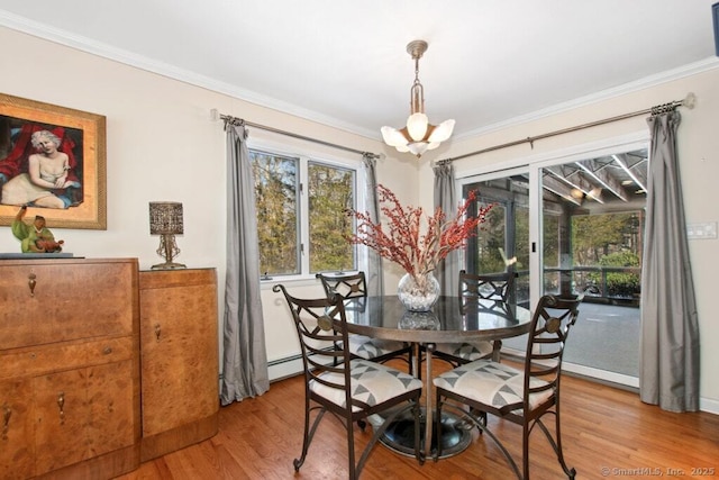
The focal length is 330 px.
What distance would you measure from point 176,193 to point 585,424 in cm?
328

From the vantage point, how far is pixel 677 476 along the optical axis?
5.58 feet

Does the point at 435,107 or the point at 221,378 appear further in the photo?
the point at 435,107

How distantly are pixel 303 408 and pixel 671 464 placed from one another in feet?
7.24

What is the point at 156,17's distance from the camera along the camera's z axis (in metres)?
1.95

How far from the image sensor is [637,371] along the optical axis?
8.99ft

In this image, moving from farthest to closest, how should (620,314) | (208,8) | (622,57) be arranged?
1. (620,314)
2. (622,57)
3. (208,8)

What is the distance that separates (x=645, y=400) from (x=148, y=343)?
11.4 feet

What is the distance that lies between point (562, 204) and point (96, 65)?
395cm

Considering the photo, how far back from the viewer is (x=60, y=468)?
1622mm

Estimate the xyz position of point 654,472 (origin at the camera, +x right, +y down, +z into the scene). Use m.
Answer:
(1.53, 1.21, 1.72)

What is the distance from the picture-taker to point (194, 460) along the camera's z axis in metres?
1.88

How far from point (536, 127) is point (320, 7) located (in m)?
2.46

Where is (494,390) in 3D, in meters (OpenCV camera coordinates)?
(0.66, 0.73, 1.62)

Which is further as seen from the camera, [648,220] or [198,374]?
[648,220]

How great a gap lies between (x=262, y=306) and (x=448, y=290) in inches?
83.2

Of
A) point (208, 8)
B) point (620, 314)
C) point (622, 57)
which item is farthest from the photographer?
point (620, 314)

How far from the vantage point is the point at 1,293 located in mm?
1508

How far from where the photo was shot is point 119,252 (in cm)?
224

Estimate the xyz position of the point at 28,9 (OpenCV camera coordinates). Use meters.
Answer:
(-1.87, -1.30, 1.88)

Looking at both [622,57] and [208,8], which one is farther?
[622,57]

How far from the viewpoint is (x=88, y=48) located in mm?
2158

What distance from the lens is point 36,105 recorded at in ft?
6.53
